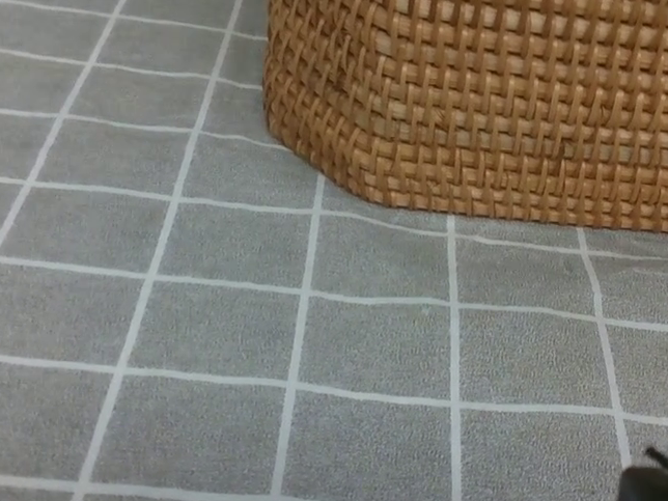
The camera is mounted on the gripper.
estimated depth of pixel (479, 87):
302 mm
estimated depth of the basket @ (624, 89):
299 mm
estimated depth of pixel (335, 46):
310 mm
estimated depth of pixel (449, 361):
280 mm
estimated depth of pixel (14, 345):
271 mm
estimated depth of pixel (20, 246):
302 mm
